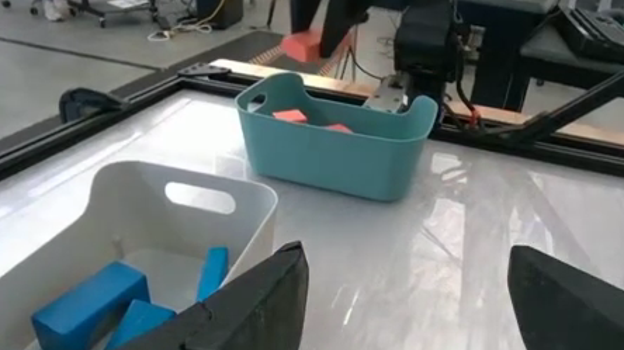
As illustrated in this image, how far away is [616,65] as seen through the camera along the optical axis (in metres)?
0.81

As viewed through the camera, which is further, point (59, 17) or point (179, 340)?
point (59, 17)

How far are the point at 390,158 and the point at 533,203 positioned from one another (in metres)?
0.20

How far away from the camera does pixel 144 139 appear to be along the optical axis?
60.1 cm

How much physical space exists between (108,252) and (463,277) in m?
0.29

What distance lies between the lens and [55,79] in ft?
10.37

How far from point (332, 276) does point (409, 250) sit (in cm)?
8.3

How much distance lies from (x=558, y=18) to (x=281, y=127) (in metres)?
0.91

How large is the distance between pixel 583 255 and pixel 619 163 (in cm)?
21.6

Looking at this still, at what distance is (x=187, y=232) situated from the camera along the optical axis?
38.6 cm

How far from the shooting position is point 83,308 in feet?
1.00

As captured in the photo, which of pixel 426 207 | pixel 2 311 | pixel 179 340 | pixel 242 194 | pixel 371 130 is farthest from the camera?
pixel 371 130

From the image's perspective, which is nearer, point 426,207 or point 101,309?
point 101,309

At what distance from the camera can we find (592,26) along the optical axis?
3.087 ft

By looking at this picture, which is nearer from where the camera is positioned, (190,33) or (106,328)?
(106,328)

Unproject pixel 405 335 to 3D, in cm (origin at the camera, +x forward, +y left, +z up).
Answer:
(33.7, -7.1, -12.2)

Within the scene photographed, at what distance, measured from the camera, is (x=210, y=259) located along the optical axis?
1.161 feet

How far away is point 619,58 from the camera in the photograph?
0.81 m

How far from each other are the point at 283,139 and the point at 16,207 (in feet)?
0.84

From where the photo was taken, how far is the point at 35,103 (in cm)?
282.5

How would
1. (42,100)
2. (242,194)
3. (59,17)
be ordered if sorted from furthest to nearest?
(59,17) → (42,100) → (242,194)

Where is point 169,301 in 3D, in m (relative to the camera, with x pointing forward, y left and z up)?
(0.356, 0.106, -0.095)

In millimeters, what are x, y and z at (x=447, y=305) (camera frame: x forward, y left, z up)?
(363, -112, -108)
